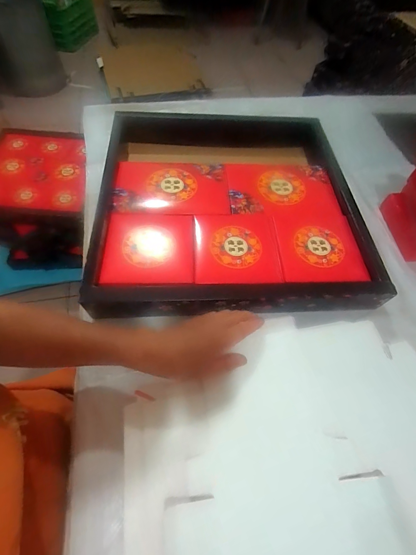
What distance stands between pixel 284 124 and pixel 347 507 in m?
0.650

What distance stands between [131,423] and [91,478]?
7.8cm

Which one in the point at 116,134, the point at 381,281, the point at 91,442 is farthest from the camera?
the point at 116,134

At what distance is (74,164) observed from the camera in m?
1.083

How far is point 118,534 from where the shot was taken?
0.962 ft

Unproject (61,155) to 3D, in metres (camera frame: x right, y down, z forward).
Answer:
(-0.572, -0.475, 1.107)

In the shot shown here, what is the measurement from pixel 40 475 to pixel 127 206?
0.376 meters

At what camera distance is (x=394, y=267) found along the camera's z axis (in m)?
0.491

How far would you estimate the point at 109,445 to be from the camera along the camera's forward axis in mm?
333

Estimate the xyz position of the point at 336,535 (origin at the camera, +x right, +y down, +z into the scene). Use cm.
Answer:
(13.0, 26.2, 28.8)

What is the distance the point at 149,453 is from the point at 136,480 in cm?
2.6

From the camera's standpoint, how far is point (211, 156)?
63.8 centimetres

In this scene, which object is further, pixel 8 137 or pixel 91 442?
pixel 8 137

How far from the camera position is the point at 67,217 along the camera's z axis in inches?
36.25

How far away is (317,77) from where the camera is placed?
1.127m

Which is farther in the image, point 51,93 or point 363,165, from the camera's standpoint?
point 51,93

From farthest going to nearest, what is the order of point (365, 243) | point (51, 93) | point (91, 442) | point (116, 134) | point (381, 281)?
point (51, 93) → point (116, 134) → point (365, 243) → point (381, 281) → point (91, 442)

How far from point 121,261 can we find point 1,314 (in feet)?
0.705

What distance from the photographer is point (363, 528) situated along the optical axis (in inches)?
11.26

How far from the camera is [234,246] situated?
43.6cm

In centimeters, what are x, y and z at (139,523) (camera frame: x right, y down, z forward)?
(-6.6, 23.9, 27.5)

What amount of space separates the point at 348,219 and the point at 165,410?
43.8 cm

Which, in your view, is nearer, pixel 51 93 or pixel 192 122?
pixel 192 122
